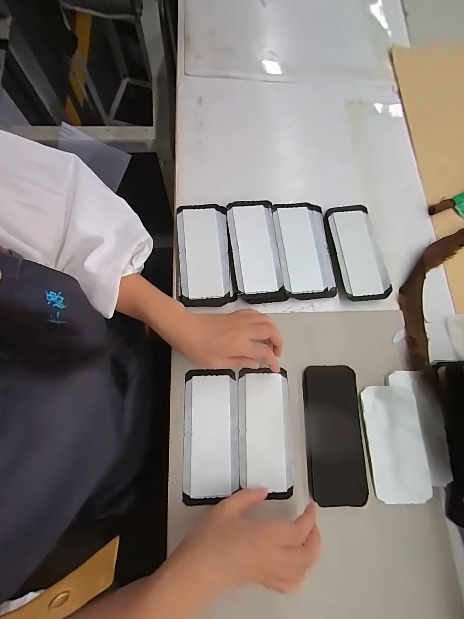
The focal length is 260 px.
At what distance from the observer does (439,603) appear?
32.1 cm

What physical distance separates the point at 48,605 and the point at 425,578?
1.383 feet

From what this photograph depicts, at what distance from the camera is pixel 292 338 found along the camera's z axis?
39.5 cm

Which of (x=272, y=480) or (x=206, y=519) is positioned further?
(x=272, y=480)

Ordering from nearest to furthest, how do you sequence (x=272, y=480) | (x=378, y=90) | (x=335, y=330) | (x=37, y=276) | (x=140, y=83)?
(x=37, y=276) → (x=272, y=480) → (x=335, y=330) → (x=378, y=90) → (x=140, y=83)

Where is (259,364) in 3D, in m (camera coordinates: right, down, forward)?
(0.037, 0.074, 0.355)

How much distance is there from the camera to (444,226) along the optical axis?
447mm

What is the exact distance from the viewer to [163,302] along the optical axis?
0.346 meters

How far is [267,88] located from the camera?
0.503 meters

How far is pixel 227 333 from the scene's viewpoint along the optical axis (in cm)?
32.9

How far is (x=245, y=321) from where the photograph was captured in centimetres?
35.1

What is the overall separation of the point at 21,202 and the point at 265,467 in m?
0.415

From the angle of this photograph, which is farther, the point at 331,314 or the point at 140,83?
the point at 140,83

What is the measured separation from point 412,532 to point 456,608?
0.286 feet

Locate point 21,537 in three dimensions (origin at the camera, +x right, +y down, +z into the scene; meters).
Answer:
(-0.149, 0.161, 0.185)

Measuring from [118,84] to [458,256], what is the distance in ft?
5.007

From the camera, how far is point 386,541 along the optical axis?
1.107 feet

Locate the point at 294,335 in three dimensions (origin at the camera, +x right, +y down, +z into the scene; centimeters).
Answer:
(9.5, 4.0, 39.7)

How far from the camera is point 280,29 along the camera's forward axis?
0.843 m

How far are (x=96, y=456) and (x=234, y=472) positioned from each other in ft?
0.579

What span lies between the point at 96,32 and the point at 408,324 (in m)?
1.492

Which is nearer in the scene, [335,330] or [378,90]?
[335,330]

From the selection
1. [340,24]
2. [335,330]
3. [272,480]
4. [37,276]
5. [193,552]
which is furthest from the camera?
[340,24]
